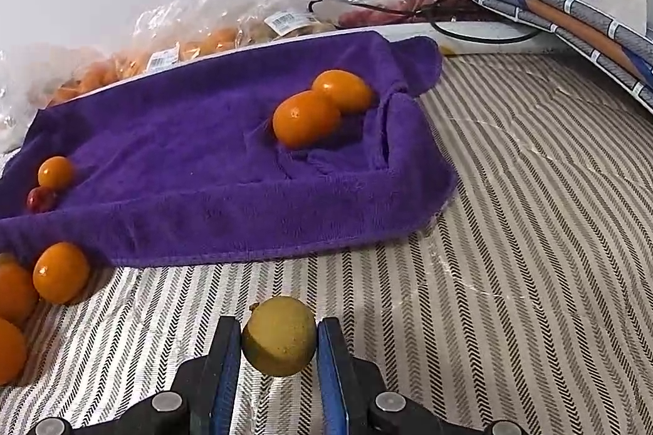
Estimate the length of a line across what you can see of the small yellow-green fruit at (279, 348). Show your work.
Real span ≈ 2.6 cm
Edge pixels: (279, 296), (279, 377)
Span in pixels = 377 - 296 = 81 px
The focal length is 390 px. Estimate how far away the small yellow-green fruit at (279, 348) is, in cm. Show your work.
Distance = focal length · real span / span in pixels = 390 · 2.6 / 81 = 12.5 cm
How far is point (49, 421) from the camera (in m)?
0.062
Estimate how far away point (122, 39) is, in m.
0.484
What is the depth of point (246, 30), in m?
0.391
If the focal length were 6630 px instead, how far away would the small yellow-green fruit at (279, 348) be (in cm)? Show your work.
Distance = focal length · real span / span in pixels = 6630 · 2.6 / 81 = 212.8 cm
